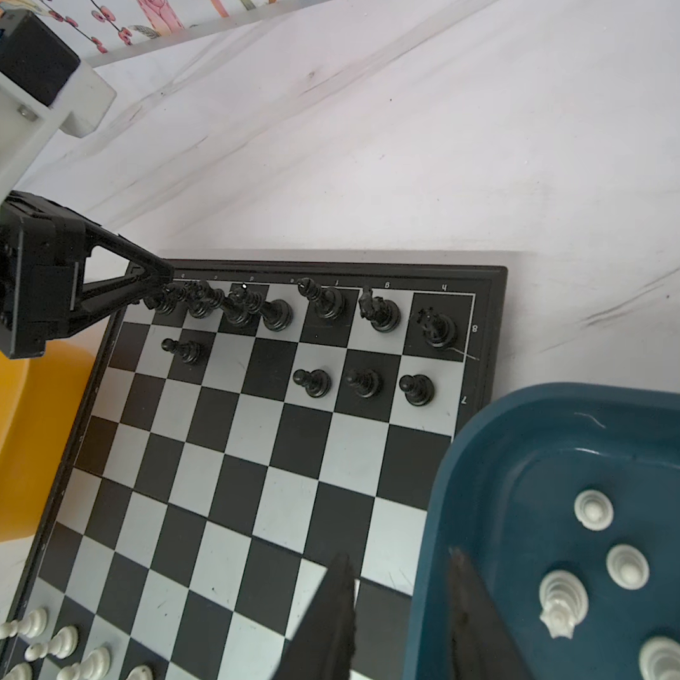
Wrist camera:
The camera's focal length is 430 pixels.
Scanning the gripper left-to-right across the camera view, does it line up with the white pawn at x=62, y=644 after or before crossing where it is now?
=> before
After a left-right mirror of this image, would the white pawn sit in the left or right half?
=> right
